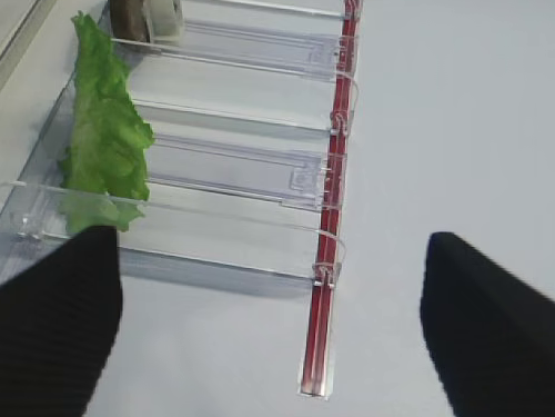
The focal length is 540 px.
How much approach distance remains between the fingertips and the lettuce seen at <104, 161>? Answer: Around 0.147 metres forward.
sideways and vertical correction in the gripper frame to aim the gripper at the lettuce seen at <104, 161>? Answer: The gripper should go 0.087 metres left and 0.041 metres down.
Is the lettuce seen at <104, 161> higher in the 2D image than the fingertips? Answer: Yes.
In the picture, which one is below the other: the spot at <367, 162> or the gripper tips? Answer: In the picture, the gripper tips are below the spot at <367, 162>.
